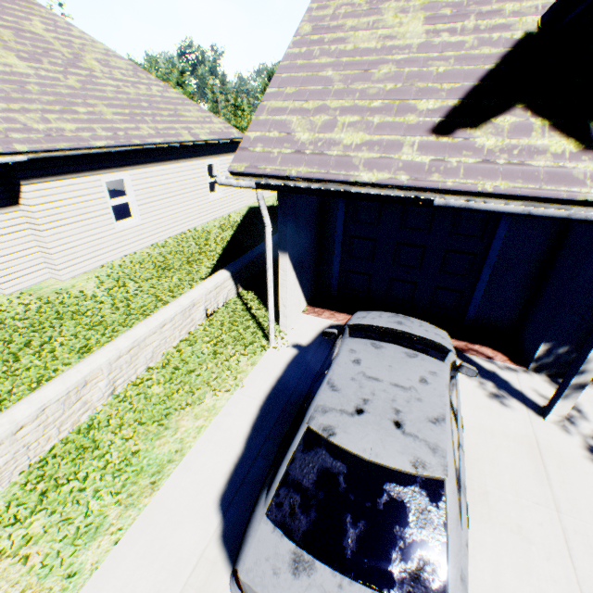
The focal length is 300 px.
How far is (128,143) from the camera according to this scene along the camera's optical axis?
30.9 feet

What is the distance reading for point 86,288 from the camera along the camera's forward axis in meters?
8.33

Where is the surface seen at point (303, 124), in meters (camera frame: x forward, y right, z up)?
(4.67, 0.11, 2.71)

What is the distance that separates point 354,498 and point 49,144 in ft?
33.5

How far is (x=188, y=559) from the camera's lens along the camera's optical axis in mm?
3227

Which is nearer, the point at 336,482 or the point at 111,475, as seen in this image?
the point at 336,482

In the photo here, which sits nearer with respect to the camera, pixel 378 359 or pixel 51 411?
pixel 378 359

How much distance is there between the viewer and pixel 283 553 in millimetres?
2355

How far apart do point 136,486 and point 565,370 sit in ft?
24.2

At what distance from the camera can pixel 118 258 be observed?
1019 cm

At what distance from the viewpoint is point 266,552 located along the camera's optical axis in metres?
2.37

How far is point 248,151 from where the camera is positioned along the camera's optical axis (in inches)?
186

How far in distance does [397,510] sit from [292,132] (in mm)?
4958

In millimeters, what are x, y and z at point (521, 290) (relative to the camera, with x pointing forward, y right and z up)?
(6336, 4801, 129)

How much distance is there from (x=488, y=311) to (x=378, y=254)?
2.81 m

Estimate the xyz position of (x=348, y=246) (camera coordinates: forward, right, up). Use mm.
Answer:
(7465, 1318, 1248)

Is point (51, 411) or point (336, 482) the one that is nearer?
point (336, 482)

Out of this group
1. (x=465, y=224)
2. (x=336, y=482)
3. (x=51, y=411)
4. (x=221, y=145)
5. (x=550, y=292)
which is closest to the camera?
(x=336, y=482)

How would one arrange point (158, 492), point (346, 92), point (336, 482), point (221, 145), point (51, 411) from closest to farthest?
1. point (336, 482)
2. point (158, 492)
3. point (51, 411)
4. point (346, 92)
5. point (221, 145)

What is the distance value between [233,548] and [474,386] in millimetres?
4630

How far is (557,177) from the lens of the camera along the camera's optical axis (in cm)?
335

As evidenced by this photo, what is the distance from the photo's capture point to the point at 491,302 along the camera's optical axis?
668 cm

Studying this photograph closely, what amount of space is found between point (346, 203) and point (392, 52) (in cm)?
283
